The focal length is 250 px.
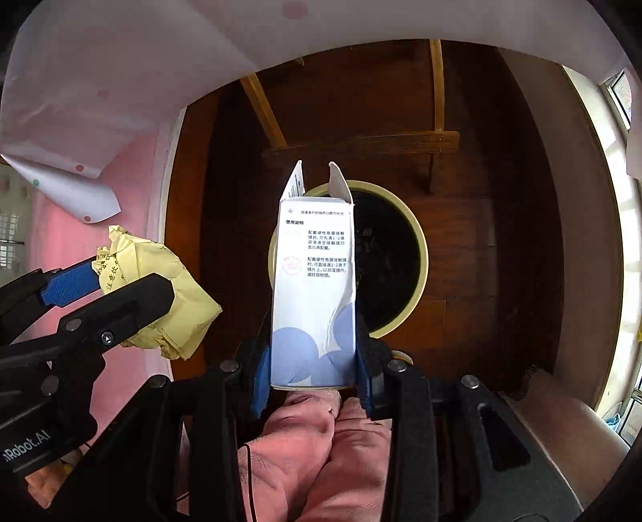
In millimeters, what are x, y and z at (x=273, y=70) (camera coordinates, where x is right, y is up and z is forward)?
(-156, 698, 761)

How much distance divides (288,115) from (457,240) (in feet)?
2.02

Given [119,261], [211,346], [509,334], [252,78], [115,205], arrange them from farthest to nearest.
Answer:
[211,346] > [509,334] > [252,78] > [115,205] > [119,261]

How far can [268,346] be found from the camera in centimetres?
8.7

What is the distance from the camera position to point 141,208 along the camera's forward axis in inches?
14.94

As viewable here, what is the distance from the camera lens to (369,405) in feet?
0.20

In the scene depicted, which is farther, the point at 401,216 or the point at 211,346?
the point at 211,346

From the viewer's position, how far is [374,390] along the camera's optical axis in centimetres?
6.5

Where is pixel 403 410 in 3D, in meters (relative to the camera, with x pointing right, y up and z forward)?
(0.022, -0.039, 0.050)

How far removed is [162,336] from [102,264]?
4.8cm

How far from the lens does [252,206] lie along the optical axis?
71.1cm

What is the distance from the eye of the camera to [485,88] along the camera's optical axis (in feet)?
1.63

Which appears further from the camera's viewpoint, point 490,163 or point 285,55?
point 490,163

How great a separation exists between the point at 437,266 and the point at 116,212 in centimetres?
64.4

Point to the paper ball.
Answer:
(190,309)

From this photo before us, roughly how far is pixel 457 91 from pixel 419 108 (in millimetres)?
148

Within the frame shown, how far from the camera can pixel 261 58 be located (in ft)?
0.37

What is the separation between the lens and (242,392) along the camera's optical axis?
64 mm
